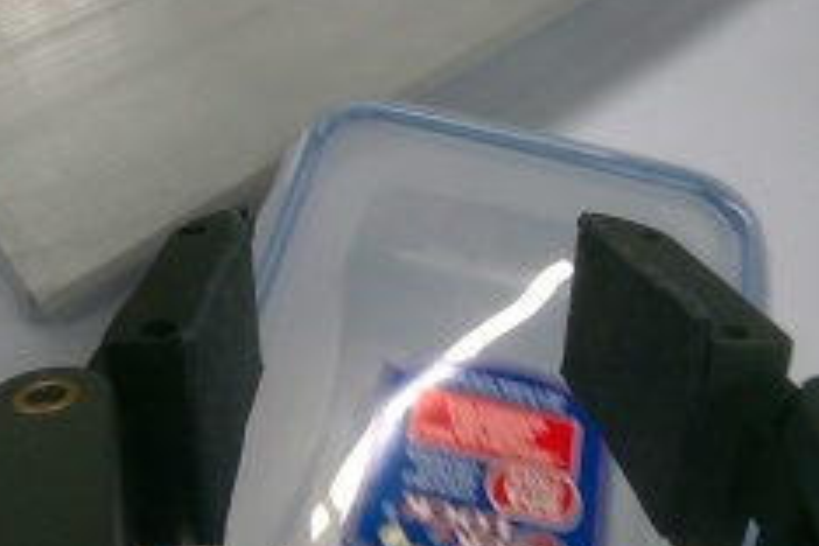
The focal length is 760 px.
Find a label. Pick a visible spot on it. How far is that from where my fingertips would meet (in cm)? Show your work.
Where the fingertips would meet: at (433, 334), depth ≈ 11.2 cm
Label: at (481, 509), depth ≈ 15.1 cm
Forward = object depth - fingertip depth = 15.1 - 11.2 = 3.9 cm
Right of the fingertips ≈ 1.3 cm
Down from the fingertips ≈ 3.7 cm
Total distance = √(forward² + right² + down²) = √(3.9² + 1.3² + 3.7²) = 5.5 cm
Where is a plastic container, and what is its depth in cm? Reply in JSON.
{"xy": [421, 208], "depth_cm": 19.2}
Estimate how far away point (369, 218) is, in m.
0.190
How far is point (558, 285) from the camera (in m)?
0.181
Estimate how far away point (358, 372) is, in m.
0.166
